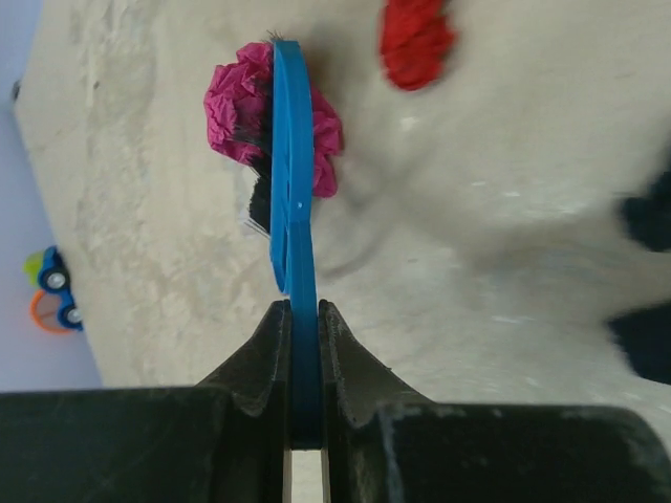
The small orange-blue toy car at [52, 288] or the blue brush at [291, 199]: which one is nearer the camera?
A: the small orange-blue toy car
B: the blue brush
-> B
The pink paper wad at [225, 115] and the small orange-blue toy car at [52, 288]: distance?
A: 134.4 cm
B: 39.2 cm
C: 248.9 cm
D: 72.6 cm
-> B
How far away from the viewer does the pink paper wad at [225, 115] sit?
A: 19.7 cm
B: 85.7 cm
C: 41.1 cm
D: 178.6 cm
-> A
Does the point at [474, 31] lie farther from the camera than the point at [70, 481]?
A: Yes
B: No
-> A
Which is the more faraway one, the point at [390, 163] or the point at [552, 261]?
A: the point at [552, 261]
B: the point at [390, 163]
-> B
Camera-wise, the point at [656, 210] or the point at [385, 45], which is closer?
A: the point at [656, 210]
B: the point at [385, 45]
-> A
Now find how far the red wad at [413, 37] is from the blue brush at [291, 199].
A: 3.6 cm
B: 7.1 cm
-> B
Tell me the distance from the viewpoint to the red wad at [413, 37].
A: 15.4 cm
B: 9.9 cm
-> A
